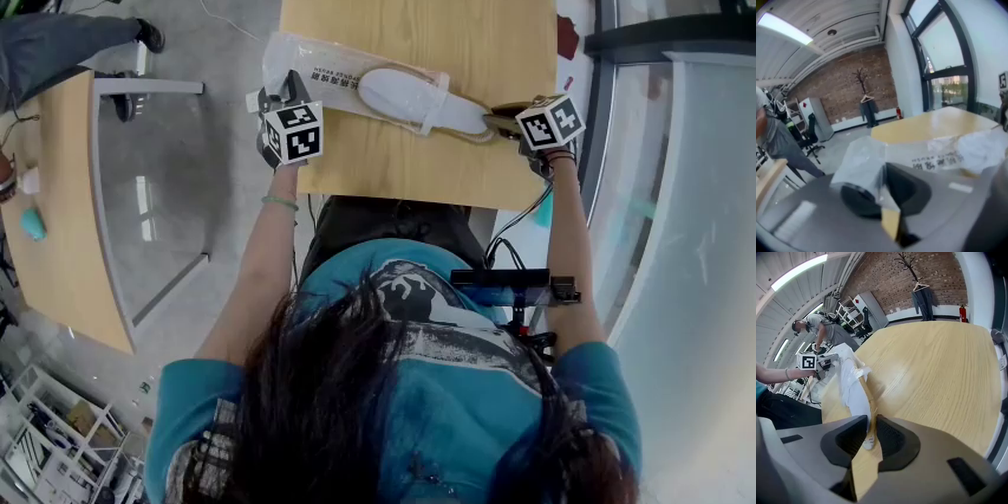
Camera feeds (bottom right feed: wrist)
Operator: What's the camera's distance to the spot at pixel 860,313 in inches? Roughly is fine.
Robot: Roughly 114 inches.
Operator: Am I right that the spot at pixel 900,415 is closer to the camera than the spot at pixel 851,322, or not?
Robot: Yes
Operator: Does the spot at pixel 868,357 appear closer to the camera than the spot at pixel 894,309 in this picture?
Robot: Yes
Operator: the spot at pixel 887,335 further from lens than the spot at pixel 925,354
Robot: Yes
Operator: How far from the spot at pixel 860,313 is the spot at pixel 925,354 in inches? Roughly is fine.
Robot: About 169 inches.
